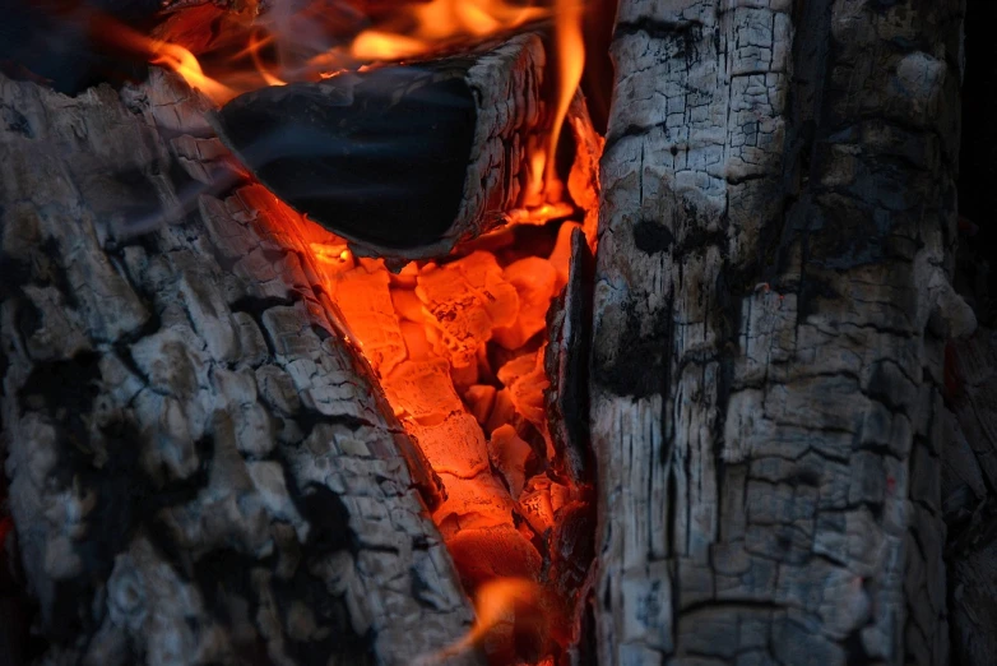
The distance from the camera to the burning log at 402,147 is 378 millimeters.
